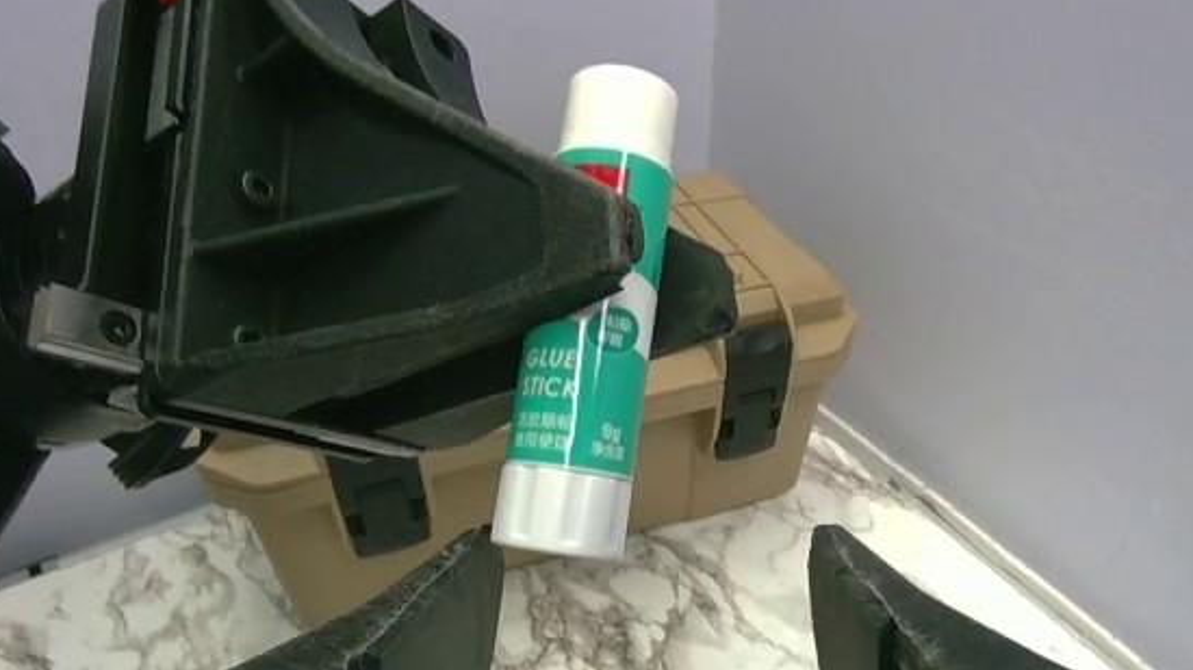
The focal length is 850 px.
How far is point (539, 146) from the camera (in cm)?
75.7
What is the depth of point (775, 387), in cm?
60.4
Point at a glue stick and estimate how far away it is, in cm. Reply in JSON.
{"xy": [580, 395], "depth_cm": 12.1}
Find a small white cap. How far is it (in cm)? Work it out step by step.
Location: (623, 109)
Endpoints: (569, 104), (673, 121)
Size in the image = sqrt((673 - 569)^2 + (121 - 104)^2) = 105 px
Actual size: about 1.6 cm
Distance from the camera = focal length * actual size / size in the image = 850 * 1.6 / 105 = 13.0 cm
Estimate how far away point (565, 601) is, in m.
0.654
